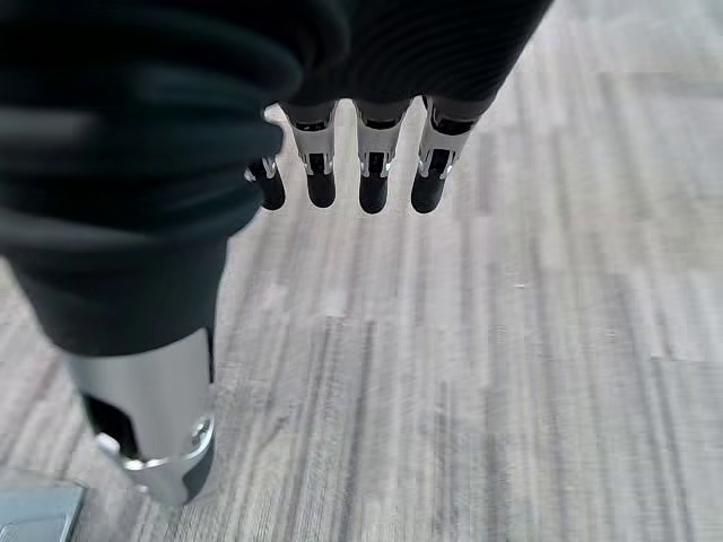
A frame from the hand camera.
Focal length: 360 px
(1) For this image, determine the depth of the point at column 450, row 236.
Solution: about 626 millimetres
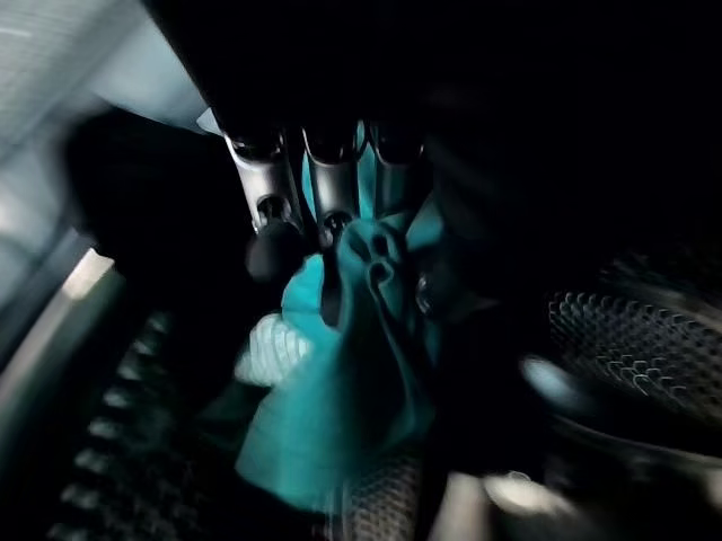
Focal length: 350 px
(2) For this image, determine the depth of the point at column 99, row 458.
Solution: about 83 millimetres
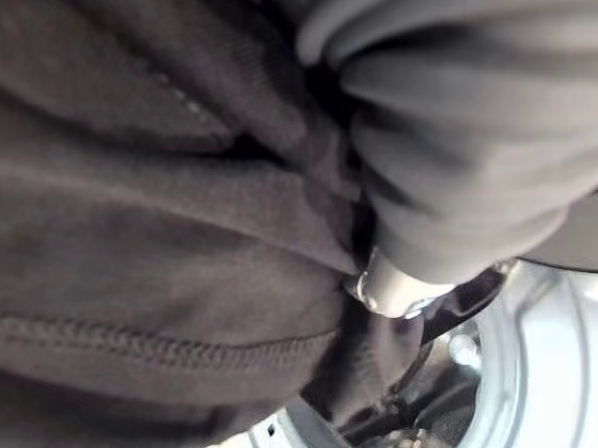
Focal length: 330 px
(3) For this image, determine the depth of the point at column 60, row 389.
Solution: about 71 millimetres
